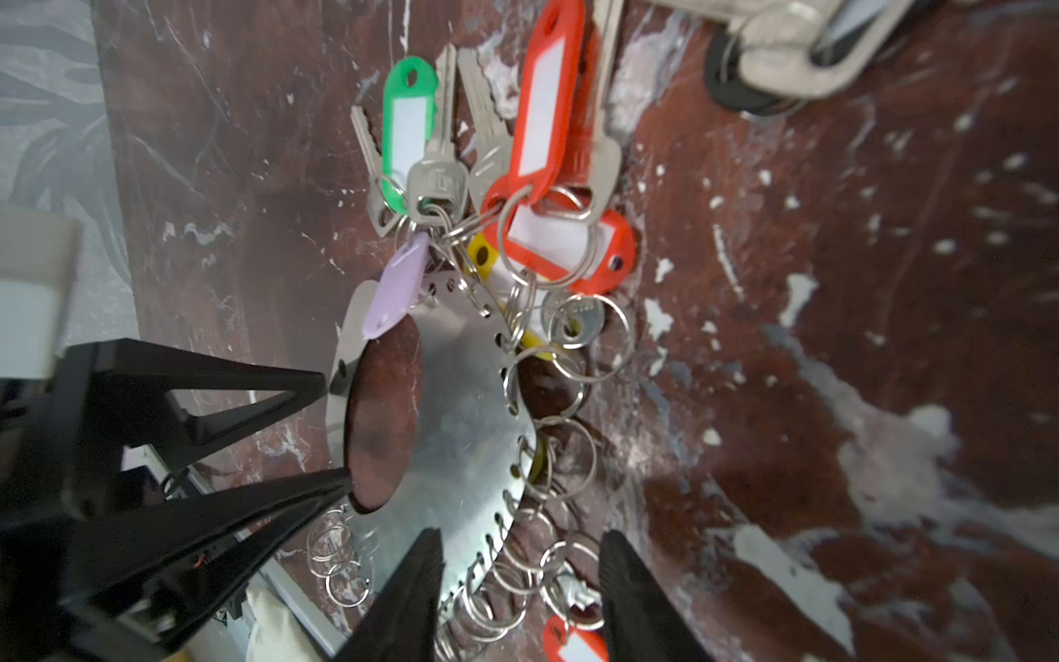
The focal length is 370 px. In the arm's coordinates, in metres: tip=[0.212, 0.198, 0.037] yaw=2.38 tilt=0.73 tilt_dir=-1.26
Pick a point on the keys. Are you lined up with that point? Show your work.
Keys: at (513, 183)
Where the gripper would land, going straight down: (567, 495)
Gap right in the image ≈ -0.014 m
Gap up in the image ≈ 0.087 m
Image right, in the arm's axes = (cos(yaw), sin(yaw)) = (cos(2.38), sin(2.38)) = (-0.724, 0.690)
Image up, in the arm's axes = (-sin(yaw), cos(yaw)) = (-0.690, -0.724)
Move = gap right * image right + gap up * image up = -0.014 * (-0.724, 0.690) + 0.087 * (-0.690, -0.724) = (-0.050, -0.073) m
Target = tip + move = (0.212, 0.198) + (-0.050, -0.073) = (0.162, 0.125) m
Distance to move = sqrt((-0.050)^2 + (-0.073)^2) = 0.088 m
Lined up (within 0.02 m)? 0.088 >= 0.02, so no
